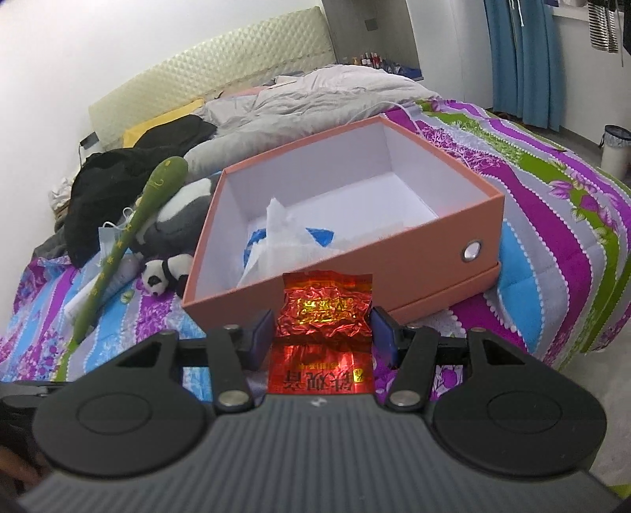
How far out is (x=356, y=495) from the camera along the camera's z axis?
0.106ft

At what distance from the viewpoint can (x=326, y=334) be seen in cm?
13.2

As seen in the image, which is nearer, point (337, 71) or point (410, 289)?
point (410, 289)

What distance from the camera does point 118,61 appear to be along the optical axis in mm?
1421

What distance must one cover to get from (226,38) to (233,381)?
2.164 m

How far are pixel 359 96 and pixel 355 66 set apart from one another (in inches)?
22.36

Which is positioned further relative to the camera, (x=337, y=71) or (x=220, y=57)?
(x=220, y=57)

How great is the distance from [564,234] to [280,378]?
416 millimetres

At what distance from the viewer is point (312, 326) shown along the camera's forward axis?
0.445ft

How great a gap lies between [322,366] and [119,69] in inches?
93.83

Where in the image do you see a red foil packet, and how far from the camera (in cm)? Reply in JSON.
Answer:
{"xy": [323, 311], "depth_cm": 14.2}

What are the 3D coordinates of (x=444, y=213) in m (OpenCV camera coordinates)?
(0.171, -0.043, 0.380)

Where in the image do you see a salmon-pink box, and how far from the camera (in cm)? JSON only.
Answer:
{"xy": [414, 252], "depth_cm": 24.1}

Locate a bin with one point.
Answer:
[615, 150]

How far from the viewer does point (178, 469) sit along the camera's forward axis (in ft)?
0.110

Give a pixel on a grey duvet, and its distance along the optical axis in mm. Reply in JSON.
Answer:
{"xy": [315, 94], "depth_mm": 999}

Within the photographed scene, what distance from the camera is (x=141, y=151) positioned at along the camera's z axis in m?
0.766

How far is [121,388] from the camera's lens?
0.167ft

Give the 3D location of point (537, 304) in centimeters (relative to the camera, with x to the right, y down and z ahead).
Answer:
(24.6, 6.8, 26.2)

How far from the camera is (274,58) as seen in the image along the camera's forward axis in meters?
1.721

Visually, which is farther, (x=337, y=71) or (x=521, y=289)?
(x=337, y=71)
